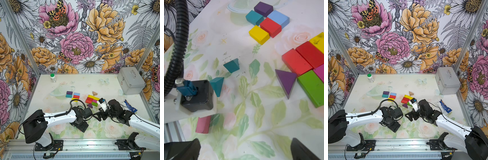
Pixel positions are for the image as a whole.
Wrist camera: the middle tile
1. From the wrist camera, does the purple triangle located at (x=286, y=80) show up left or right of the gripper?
right
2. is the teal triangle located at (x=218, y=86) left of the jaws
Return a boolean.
true
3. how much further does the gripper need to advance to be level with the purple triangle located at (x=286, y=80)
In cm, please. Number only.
10.2
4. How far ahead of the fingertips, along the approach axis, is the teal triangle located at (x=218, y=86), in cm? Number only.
16.5
